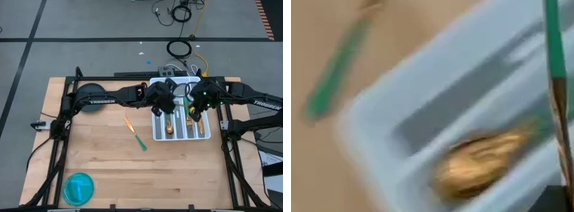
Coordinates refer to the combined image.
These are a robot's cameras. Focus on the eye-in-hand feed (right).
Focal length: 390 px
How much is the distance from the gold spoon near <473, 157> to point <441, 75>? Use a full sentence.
Measured in 3D, the distance from the gold spoon near <473, 157> to point <441, 75> is 77 mm.

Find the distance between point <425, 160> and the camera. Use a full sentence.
Relative to the camera, point <425, 160> sits at a depth of 326 mm.

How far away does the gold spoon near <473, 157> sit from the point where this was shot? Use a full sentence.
The gold spoon near <473, 157> is at a depth of 300 mm.

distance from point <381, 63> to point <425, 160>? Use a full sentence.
The vector from point <381, 63> to point <425, 160> has a length of 109 mm.

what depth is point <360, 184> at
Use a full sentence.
Point <360, 184> has a depth from the camera of 359 mm.

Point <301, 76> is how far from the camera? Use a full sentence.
Point <301, 76> lies at roughly 413 mm from the camera.

